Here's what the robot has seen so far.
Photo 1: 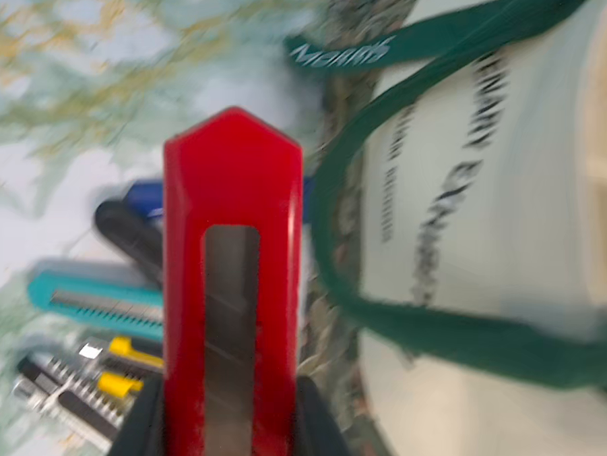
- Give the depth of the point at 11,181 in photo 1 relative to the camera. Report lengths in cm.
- About 27.1 centimeters.
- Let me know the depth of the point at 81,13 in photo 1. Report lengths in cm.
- About 29.2 centimeters.
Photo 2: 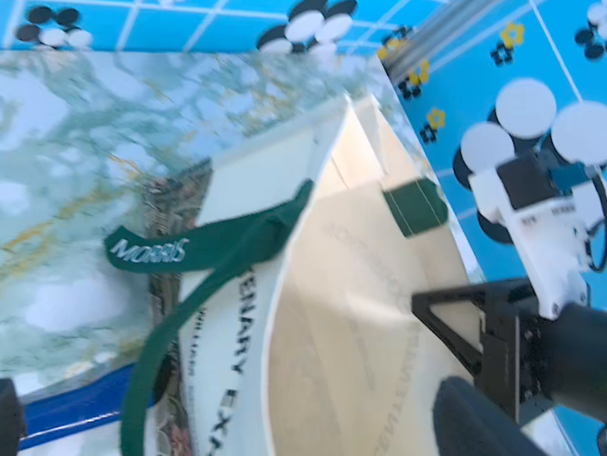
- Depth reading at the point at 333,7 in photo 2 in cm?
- About 59.0 centimeters.
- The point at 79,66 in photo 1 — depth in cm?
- About 29.1 centimeters.
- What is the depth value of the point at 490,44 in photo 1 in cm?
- About 22.5 centimeters.
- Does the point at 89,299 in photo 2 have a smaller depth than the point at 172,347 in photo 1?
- No.
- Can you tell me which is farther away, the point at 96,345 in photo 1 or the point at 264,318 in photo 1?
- The point at 96,345 in photo 1.
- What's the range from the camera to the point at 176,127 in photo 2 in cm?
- About 48.5 centimeters.
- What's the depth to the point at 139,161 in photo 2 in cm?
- About 44.4 centimeters.
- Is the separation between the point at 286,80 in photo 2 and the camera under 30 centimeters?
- No.
